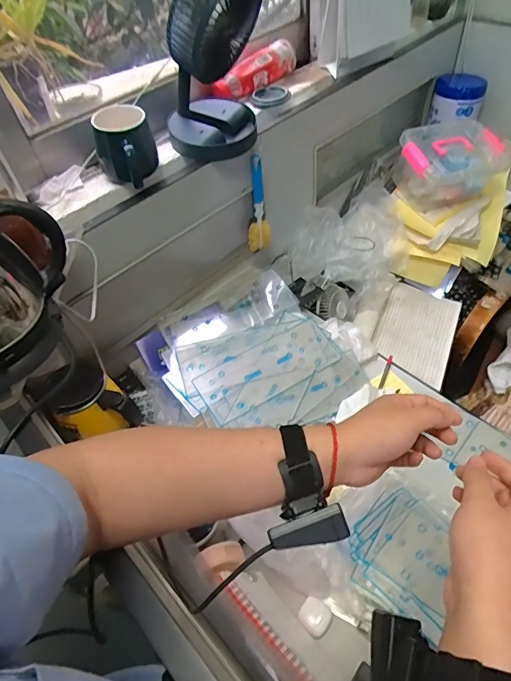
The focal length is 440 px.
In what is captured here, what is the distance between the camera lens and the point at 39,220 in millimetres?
462

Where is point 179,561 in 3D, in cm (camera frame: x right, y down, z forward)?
(-9.5, 27.7, 55.3)

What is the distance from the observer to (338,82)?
99.6 centimetres

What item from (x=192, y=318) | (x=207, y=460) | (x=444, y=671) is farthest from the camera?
(x=192, y=318)

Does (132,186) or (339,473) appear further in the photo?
(132,186)

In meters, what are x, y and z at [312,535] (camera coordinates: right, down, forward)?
(0.050, 0.171, 0.386)

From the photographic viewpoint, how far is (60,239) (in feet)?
1.615

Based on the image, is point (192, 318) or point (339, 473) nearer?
point (339, 473)

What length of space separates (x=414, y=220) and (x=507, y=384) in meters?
0.479

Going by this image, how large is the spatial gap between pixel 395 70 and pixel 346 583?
3.711ft

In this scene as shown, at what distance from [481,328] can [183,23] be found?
93.3 cm

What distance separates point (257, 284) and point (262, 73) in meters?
0.454

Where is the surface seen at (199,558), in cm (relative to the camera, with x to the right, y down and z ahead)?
(-7.1, 27.8, 56.1)

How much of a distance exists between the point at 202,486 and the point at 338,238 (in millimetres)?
782

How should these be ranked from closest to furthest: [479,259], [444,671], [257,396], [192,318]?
1. [444,671]
2. [257,396]
3. [192,318]
4. [479,259]

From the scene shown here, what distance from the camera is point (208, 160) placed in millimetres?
800

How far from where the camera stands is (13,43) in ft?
3.356

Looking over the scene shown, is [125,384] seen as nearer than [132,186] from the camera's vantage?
No

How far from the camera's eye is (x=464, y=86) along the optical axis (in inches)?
47.56

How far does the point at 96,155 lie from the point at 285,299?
1.436 feet

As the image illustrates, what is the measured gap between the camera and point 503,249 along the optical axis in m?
1.156

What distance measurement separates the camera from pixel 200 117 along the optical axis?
2.754 ft

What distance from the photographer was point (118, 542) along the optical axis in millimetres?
356
